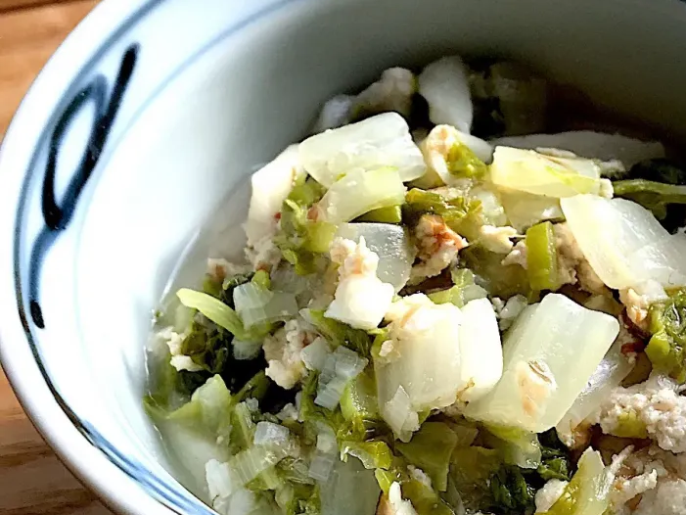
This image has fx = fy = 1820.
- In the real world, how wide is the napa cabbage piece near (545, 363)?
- 1.9 cm
